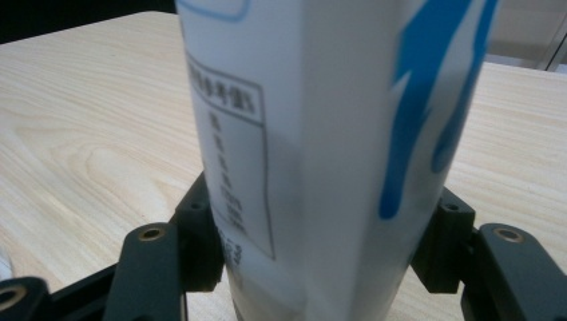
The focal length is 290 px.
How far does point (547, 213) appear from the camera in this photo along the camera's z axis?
174 millimetres

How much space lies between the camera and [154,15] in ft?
1.816

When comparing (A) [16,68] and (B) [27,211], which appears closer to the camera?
(B) [27,211]

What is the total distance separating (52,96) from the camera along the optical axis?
28.9 cm

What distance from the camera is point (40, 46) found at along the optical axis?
1.344 ft

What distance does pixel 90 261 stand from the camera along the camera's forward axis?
146 millimetres

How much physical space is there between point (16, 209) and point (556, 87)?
493mm

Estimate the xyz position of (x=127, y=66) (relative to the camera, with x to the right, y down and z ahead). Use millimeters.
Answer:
(-191, -116, 355)

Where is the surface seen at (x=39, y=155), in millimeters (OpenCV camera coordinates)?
(-182, -3, 215)

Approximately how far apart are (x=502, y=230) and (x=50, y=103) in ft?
1.168

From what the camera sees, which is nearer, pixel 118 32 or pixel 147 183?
pixel 147 183

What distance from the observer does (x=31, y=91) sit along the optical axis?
0.300m

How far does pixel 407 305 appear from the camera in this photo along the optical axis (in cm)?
13.1

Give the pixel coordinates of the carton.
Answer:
(321,121)

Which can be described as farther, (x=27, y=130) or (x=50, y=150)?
(x=27, y=130)

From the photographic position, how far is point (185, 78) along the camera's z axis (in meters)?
0.326

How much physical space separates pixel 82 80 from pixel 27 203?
19.4 cm

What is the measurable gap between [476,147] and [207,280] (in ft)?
0.761
